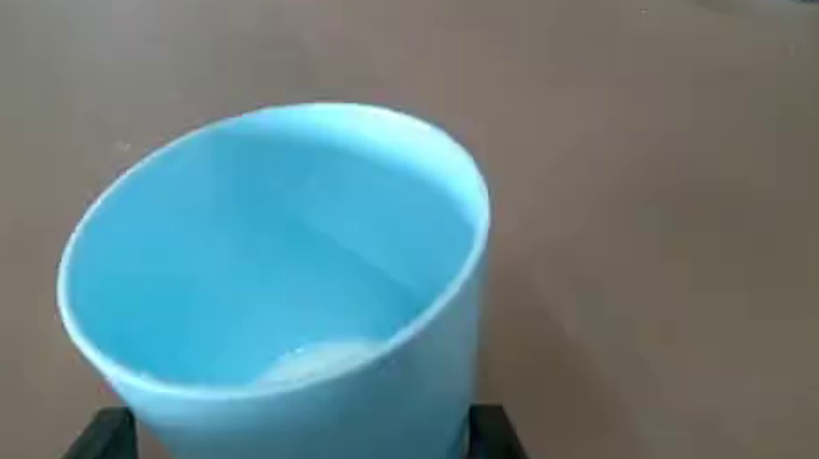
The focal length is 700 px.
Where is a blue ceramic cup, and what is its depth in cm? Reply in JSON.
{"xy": [268, 284], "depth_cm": 16.0}
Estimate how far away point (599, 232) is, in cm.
22.6
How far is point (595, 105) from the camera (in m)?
0.28
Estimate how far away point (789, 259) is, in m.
0.20
